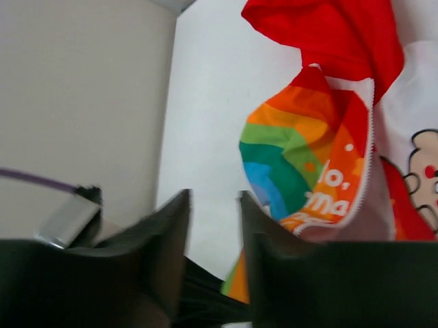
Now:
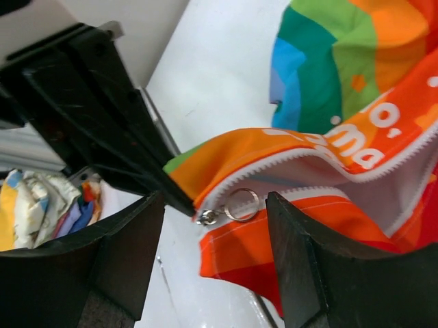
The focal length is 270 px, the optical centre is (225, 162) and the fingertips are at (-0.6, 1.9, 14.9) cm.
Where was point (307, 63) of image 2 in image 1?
[272, 169]
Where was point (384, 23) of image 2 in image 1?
[304, 129]
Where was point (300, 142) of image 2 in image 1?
[294, 223]
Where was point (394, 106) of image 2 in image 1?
[336, 170]
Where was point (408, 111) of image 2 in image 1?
[345, 169]
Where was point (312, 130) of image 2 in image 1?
[297, 207]
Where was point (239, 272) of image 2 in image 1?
out of view
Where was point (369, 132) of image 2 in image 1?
[331, 192]
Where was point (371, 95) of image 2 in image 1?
[320, 170]
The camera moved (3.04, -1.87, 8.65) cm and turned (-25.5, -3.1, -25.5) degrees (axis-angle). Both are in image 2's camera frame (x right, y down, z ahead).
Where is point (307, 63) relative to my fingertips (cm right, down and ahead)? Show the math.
Match in image 1: (272, 169)
Lens distortion: small, but the shift is too small to rely on once the turn is undone
Depth: about 23.8 cm
Right of the camera: about 7.4 cm
Down from the camera: about -8.8 cm
Offset = (right, down, depth) - fingertips = (7.4, -8.8, 23.8) - (-0.6, 1.9, 14.9) = (8.0, -10.7, 8.9) cm
Between the fingers? no
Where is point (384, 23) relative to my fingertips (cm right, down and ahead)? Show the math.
Match in image 1: (304, 129)
Lens distortion: small, but the shift is too small to rely on once the turn is undone
Depth: about 21.8 cm
Right of the camera: about 13.1 cm
Down from the camera: about -11.4 cm
Offset = (right, down, depth) - fingertips = (13.1, -11.4, 21.8) - (-0.6, 1.9, 14.9) = (13.7, -13.3, 6.9) cm
Between the fingers? no
